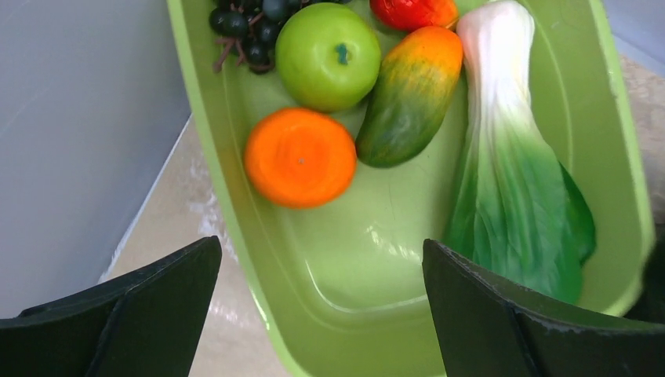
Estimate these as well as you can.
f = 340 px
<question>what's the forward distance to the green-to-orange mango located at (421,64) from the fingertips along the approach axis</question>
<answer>roughly 152mm</answer>
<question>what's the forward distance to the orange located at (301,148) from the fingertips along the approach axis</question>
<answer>roughly 103mm</answer>
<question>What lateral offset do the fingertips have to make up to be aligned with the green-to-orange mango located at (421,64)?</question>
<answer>69mm right</answer>
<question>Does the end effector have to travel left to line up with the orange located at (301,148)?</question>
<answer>yes</answer>
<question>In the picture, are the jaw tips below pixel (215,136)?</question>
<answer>yes</answer>
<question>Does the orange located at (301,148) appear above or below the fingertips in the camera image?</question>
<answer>above</answer>
